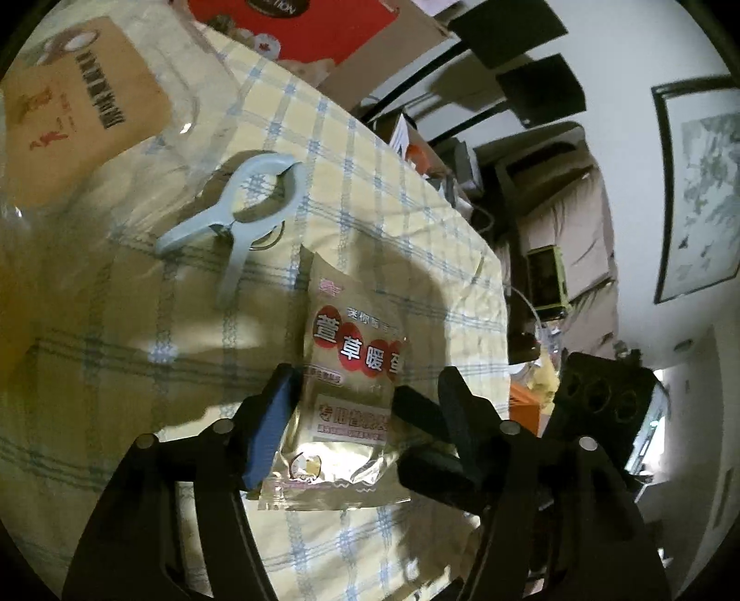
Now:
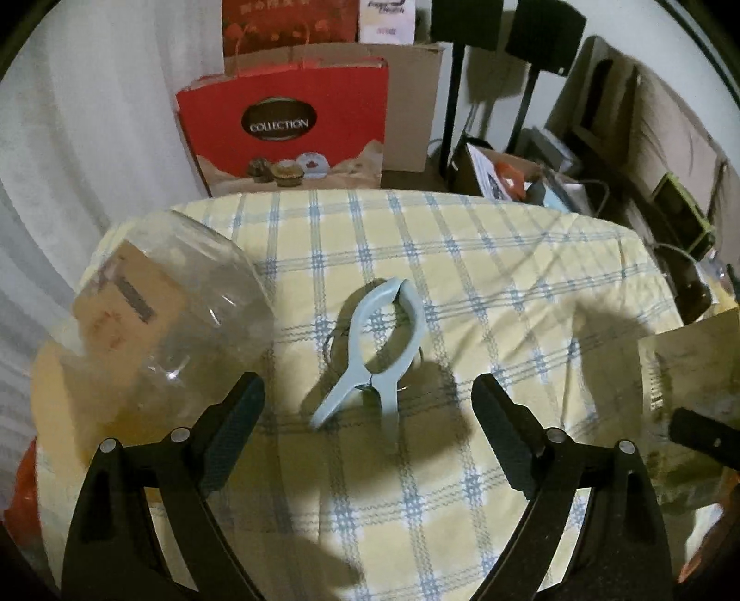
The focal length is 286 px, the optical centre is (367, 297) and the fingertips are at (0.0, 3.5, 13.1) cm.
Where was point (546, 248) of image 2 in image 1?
[422, 218]
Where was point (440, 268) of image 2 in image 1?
[329, 175]
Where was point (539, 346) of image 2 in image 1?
[384, 283]
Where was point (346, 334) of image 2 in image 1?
[226, 178]
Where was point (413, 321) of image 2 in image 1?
[288, 199]
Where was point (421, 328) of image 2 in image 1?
[291, 208]
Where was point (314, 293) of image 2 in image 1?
[215, 132]
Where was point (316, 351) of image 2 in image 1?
[191, 181]
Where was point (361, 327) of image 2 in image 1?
[241, 180]
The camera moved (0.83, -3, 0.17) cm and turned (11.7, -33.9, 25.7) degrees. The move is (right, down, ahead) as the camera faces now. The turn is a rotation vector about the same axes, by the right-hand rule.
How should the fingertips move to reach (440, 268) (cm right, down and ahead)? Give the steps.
Match in image 1: (329, 175)
Lens distortion: too large to triangulate
Depth by eye ≈ 16.9 cm
Right of the camera = (x − centre x) × depth / focal length = (440 − 367) × 16.9 / 286 = 4.3 cm
Down from the camera = (y − centre y) × depth / focal length = (268 − 297) × 16.9 / 286 = -1.7 cm
From the fingertips = (right, down, depth) − fingertips = (4.3, -1.7, 16.9) − (0.0, 3.5, 13.1) = (4.3, -5.2, 3.8) cm
Would closing now pinch that exact spot? no
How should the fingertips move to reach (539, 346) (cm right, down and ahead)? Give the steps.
Match in image 1: (384, 283)
Lens distortion: too large to triangulate
Depth by eye ≈ 14.1 cm
Right of the camera ≈ 9.9 cm
Down from the camera ≈ 2.8 cm
From the fingertips = (right, down, depth) − fingertips = (9.9, 2.8, 14.1) − (0.0, 3.5, 13.1) = (9.9, -0.7, 1.0) cm
Would closing now pinch that exact spot? no
